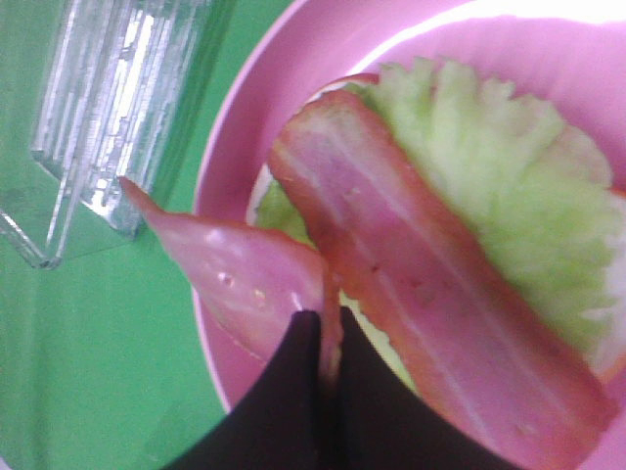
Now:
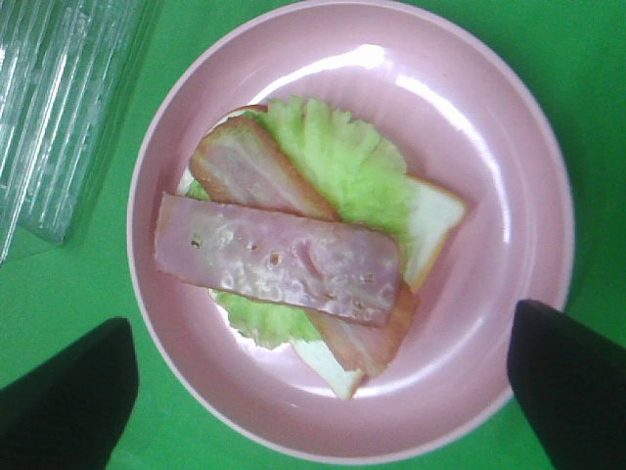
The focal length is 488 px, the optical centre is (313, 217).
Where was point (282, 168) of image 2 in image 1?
[395, 169]
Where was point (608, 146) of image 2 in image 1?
out of view
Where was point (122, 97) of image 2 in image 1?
[203, 66]
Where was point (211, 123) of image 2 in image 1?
[304, 99]
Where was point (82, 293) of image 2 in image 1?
[154, 298]
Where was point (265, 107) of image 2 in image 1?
[376, 76]
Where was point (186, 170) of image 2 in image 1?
[264, 165]
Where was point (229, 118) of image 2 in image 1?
[323, 94]
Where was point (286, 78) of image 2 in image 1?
[410, 33]
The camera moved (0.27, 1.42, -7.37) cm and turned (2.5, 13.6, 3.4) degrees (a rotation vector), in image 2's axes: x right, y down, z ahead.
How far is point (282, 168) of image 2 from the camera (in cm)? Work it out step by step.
In image 1: (395, 169)
Lens distortion: small
With the camera's turn undone = (395, 169) rotated by (-2.5, -13.6, -3.4) degrees = (276, 190)
Disparity in y = 190 - 168 = 22 px
Pixels from centre = 190 - 217 = -27 px
Depth = (focal length × move down - pixels from centre × move ahead) / disparity = (488 × 1.42 - (-27) × (-7.37)) / 22 = (692.96 - 198.99) / 22 = 493.97 / 22 = 22.5 cm
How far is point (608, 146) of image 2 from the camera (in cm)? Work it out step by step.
In image 1: out of view, so can't triangulate
Depth ≈ 21.1 cm
